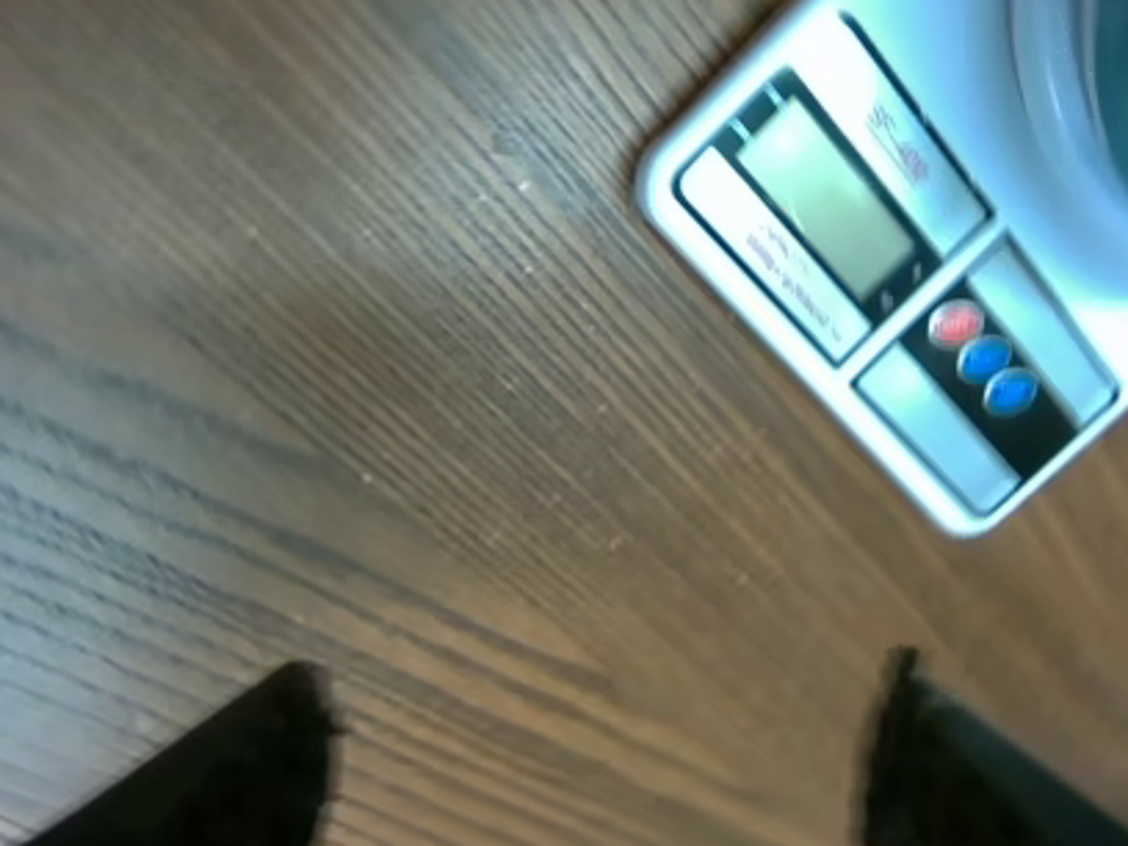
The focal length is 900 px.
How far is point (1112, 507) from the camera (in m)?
0.298
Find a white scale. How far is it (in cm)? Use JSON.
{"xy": [883, 192], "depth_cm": 21.7}
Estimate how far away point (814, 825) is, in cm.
30.0
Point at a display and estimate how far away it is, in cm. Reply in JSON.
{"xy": [792, 158], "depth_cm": 21.0}
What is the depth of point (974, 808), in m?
0.070
